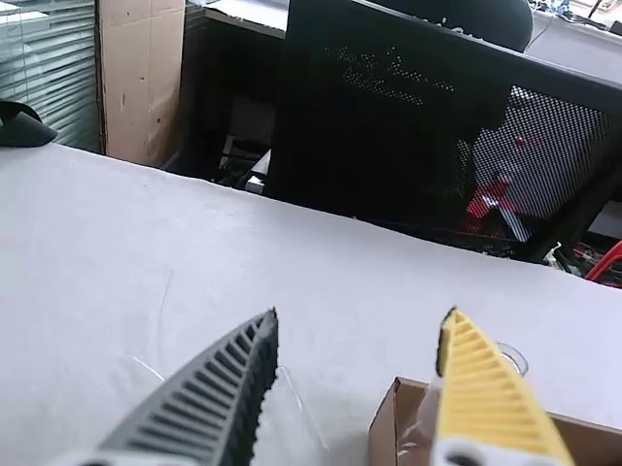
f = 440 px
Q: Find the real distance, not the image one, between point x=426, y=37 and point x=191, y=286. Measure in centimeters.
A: 39.7cm.
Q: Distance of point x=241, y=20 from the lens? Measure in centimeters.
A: 162.7cm.
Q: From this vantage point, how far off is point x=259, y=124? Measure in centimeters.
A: 206.5cm.
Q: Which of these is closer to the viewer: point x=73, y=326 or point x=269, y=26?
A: Point x=73, y=326.
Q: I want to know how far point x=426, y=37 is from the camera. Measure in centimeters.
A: 52.4cm.
